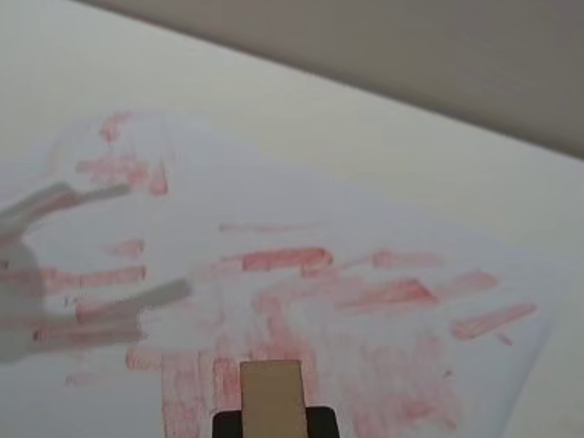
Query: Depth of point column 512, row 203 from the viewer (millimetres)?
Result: 313 millimeters
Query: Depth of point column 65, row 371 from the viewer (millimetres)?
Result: 224 millimeters
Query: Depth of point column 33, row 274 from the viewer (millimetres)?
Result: 264 millimeters
